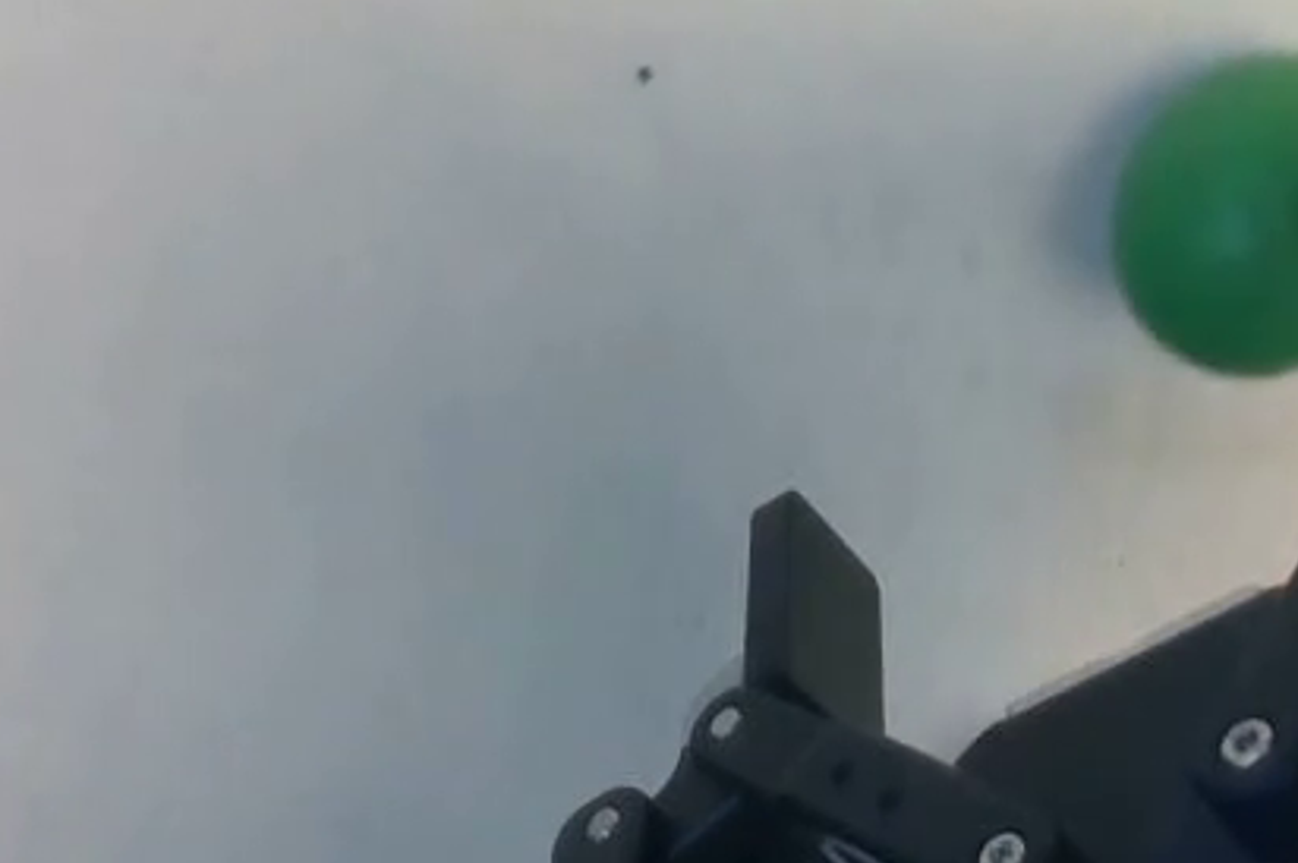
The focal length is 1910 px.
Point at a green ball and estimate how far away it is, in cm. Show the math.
Pixel: (1264, 222)
Edge pixels: (1264, 55), (1264, 373)
Size in pixels = 373 − 55 = 318 px
Actual size ≈ 4.4 cm
Depth = focal length × actual size / size in pixels = 1910 × 4.4 / 318 = 26.4 cm
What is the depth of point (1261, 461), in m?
0.33
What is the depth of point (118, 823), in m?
0.40
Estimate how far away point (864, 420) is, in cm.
32.7
